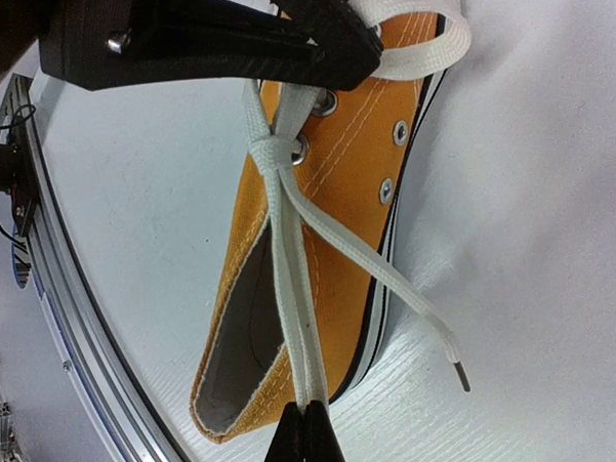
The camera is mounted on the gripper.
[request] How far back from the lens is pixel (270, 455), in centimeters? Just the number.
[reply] 6.6
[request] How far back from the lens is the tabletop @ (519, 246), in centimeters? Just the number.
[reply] 12.6
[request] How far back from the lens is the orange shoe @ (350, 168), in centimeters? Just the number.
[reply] 10.2
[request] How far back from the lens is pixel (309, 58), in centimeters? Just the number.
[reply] 8.5
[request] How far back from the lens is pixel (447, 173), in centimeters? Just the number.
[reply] 14.1
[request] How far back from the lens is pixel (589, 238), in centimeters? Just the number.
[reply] 11.1
